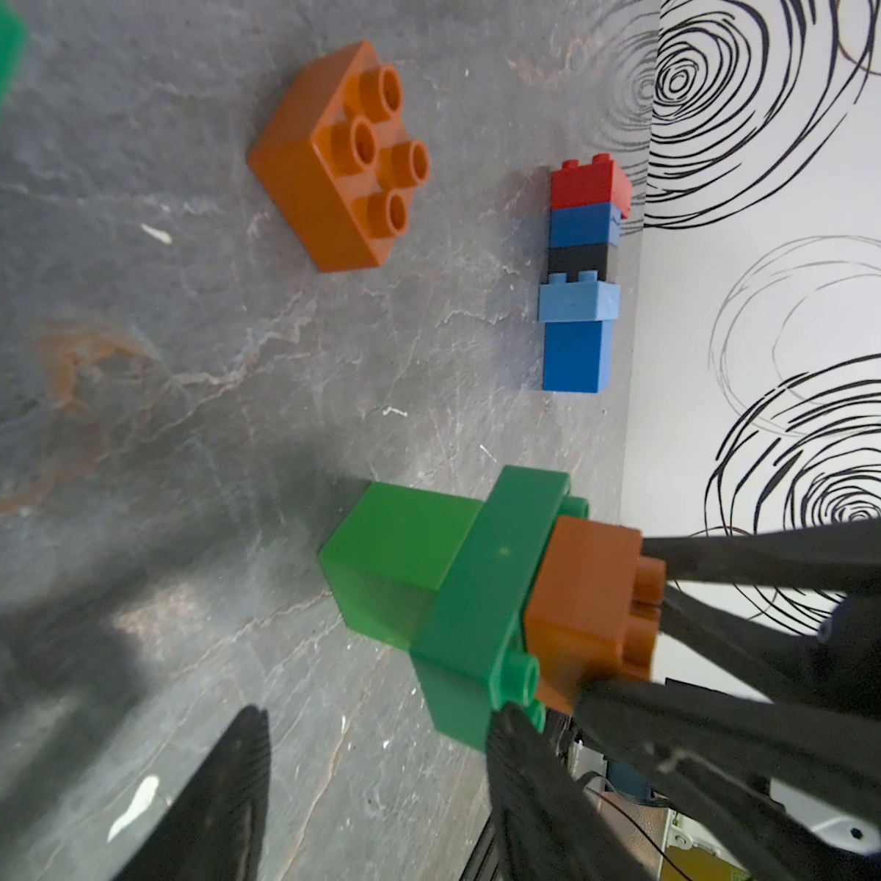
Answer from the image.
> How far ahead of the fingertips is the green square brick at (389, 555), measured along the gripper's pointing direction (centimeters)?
approximately 4 cm
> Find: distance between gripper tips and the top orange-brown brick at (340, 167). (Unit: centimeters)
approximately 10 cm
